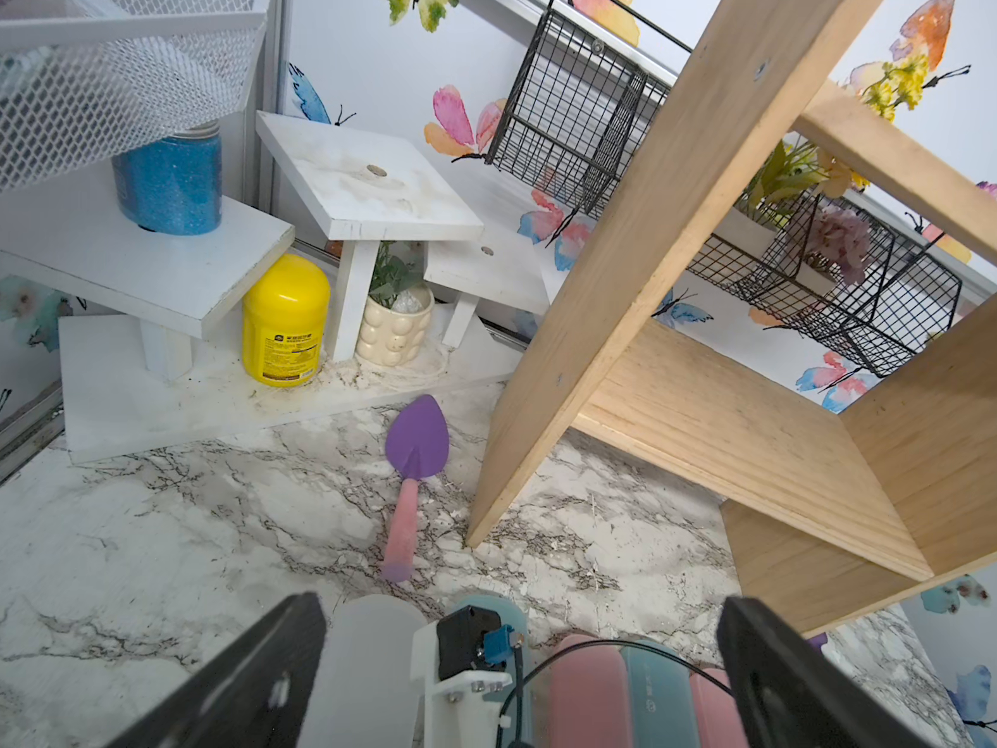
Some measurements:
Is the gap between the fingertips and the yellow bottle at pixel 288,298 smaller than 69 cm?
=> Yes
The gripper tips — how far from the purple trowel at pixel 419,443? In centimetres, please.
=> Close to 41.1 cm.
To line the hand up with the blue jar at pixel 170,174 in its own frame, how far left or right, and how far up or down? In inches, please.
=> Aligning the claw with the blue jar at pixel 170,174 in the gripper's frame takes 9.7 in left and 2.8 in up.
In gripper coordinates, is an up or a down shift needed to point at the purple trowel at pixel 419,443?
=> To aim directly at the purple trowel at pixel 419,443, the end effector must shift, in its own frame, down.
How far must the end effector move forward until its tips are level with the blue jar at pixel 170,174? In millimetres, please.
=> Something like 264 mm.
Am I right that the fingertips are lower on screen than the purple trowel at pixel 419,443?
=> Yes.
